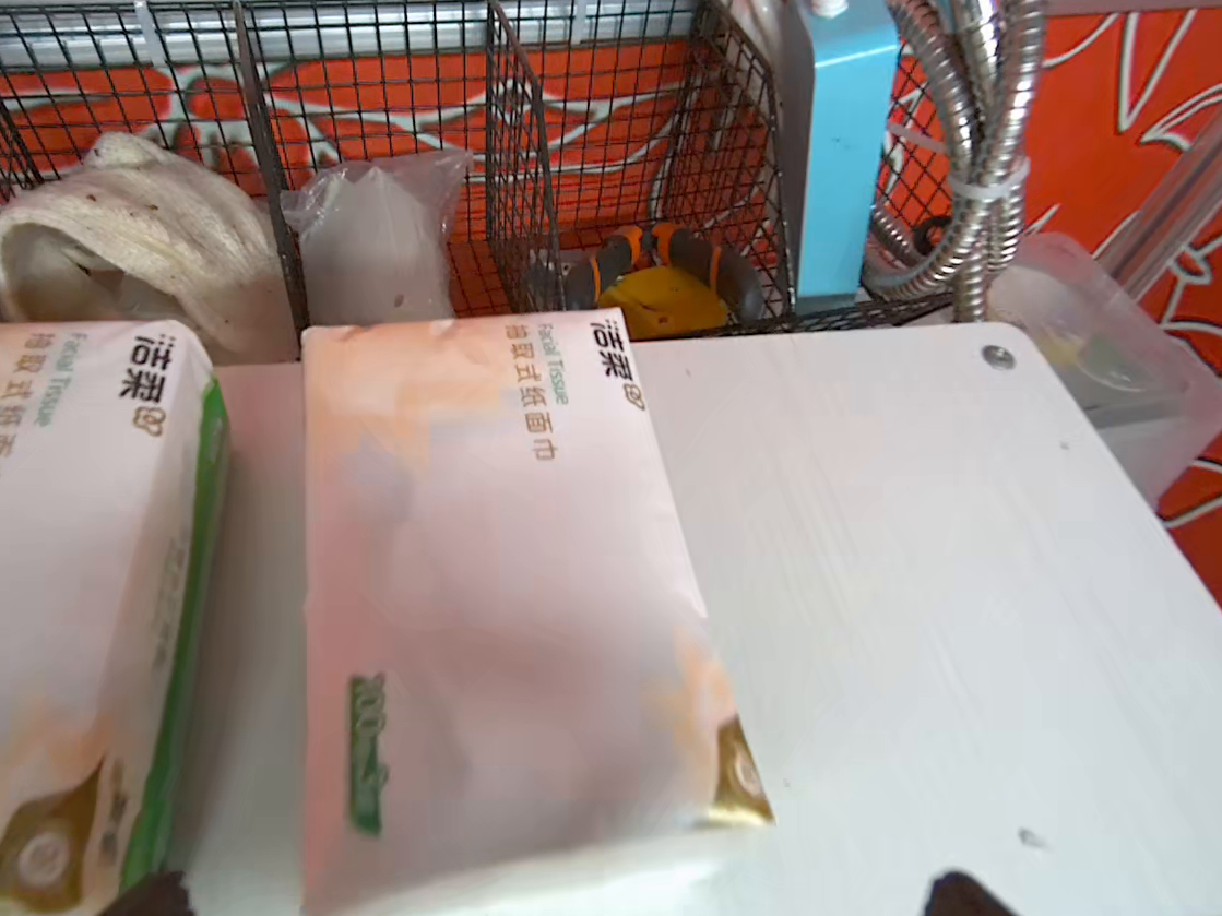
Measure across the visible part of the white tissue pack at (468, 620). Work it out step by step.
Physical span ≈ 7.9 cm
Edge pixels: (307, 631), (703, 606)
Span in the image = √((703 - 307)² + (631 - 606)²) = 397 px
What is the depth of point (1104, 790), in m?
0.198
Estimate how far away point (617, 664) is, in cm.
14.1
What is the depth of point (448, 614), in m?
0.145
